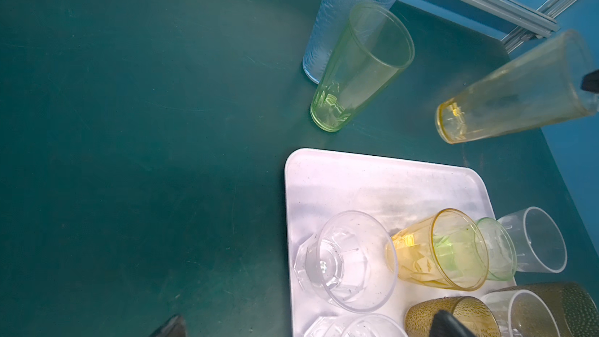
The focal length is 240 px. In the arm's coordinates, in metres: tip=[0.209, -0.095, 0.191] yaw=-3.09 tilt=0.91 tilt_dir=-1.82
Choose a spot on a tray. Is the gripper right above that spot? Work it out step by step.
Tray: pixel (400, 191)
Going straight down, the gripper lands at: (241, 304)
Error right in the picture ≈ 0.225 m
Error up in the picture ≈ 0.143 m
Picture right, in the arm's axes = (cos(yaw), sin(yaw)) = (cos(-3.09), sin(-3.09)) = (-0.999, -0.052)
Picture up, in the arm's axes = (-sin(yaw), cos(yaw)) = (0.052, -0.999)
Move = error right × picture right + error up × picture up = 0.225 × (-0.999, -0.052) + 0.143 × (0.052, -0.999) = (-0.217, -0.155) m
New position = tip + move = (0.209, -0.095) + (-0.217, -0.155) = (-0.008, -0.250) m
Distance to move = √((-0.217)² + (-0.155)²) = 0.267 m
Lined up (within 0.02 m)? 0.267 ≥ 0.02, so no
